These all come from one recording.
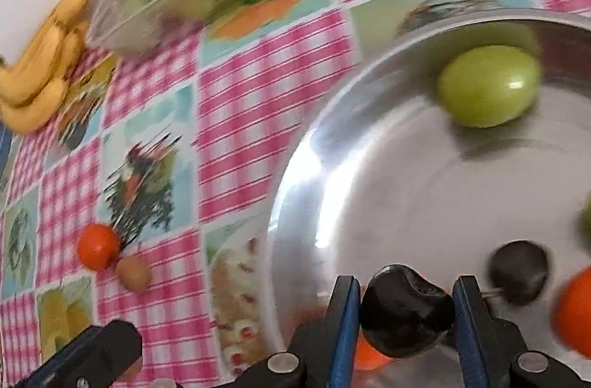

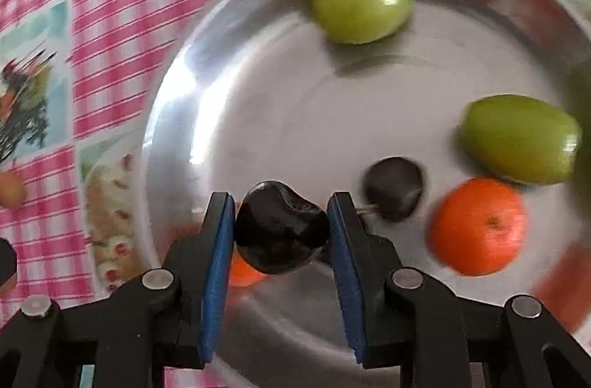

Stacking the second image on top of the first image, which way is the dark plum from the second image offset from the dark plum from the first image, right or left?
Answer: left
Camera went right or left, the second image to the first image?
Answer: left
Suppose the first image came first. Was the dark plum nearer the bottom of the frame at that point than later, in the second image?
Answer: yes
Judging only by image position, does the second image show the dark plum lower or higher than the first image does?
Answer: higher
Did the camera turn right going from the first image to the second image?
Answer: yes
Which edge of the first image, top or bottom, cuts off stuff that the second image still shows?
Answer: bottom
